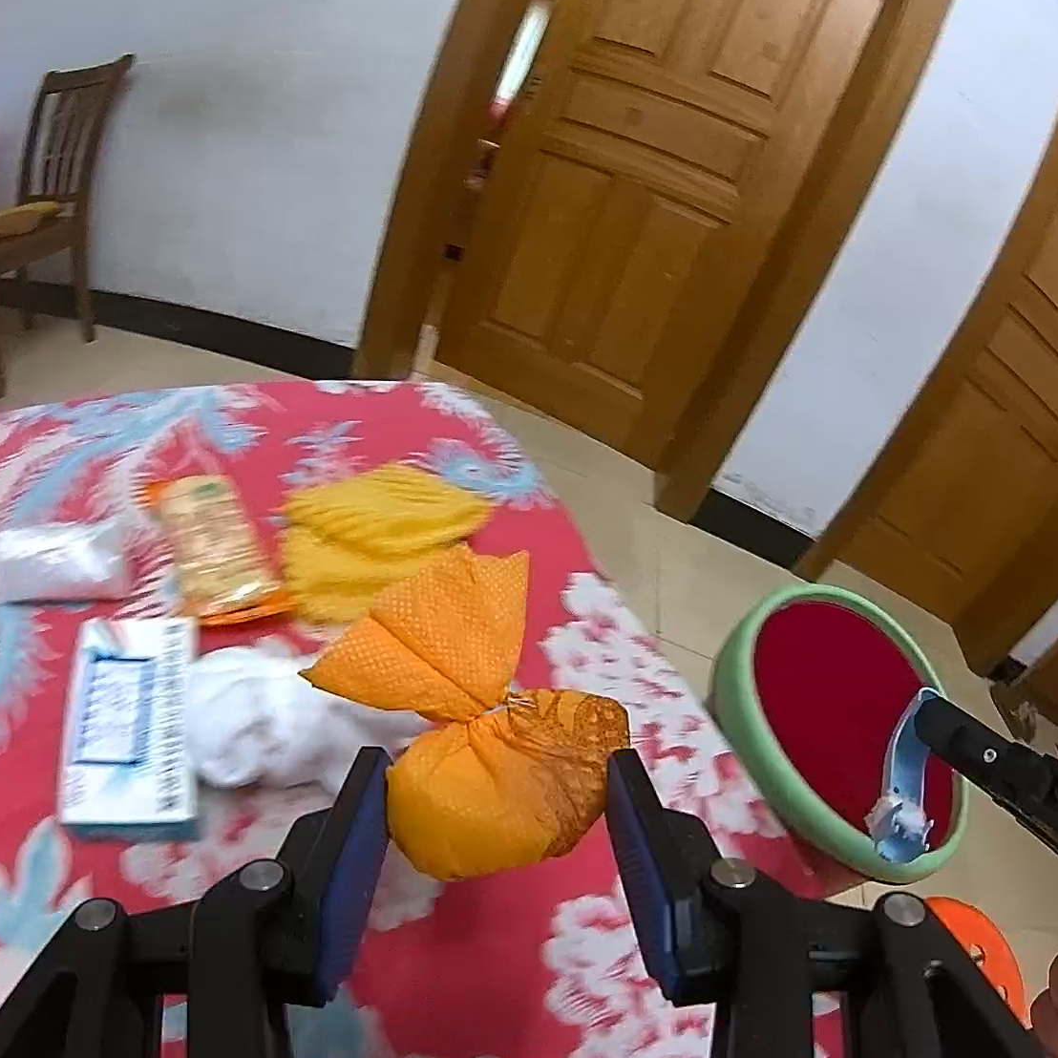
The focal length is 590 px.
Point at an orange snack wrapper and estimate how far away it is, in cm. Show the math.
Position in the image: (497, 789)
Opposite edges: (390, 585), (559, 855)
Size in the image = √((559 − 390)² + (855 − 585)²) = 319 px
Real size ≈ 6.4 cm
Depth = focal length × real size ÷ size in the image = 590 × 6.4 ÷ 319 = 11.8 cm
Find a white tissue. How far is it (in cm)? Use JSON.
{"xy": [259, 724], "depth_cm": 17.2}
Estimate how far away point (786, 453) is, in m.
1.319
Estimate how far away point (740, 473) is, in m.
1.390
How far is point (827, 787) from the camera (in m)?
0.499
